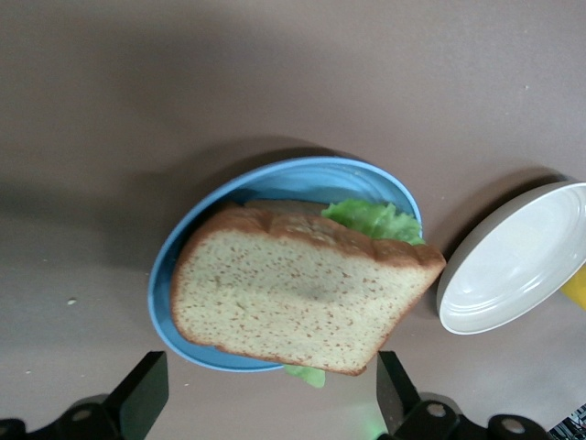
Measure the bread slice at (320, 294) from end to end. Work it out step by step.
True size ≈ 14.1 cm
Edge pixels: (177, 263), (406, 313)
Size in pixels = √((406 − 177)² + (313 − 263)²) = 234 px
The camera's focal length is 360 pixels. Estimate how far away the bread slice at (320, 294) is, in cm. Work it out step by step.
Distance from the camera = focal length × true size / size in pixels = 360 × 14.1 / 234 = 21.7 cm
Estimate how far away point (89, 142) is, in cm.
17.7
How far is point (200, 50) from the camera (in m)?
0.170
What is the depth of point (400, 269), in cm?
20.1
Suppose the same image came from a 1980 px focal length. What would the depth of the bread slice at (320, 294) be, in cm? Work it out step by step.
Distance from the camera = focal length × true size / size in pixels = 1980 × 14.1 / 234 = 119.3 cm
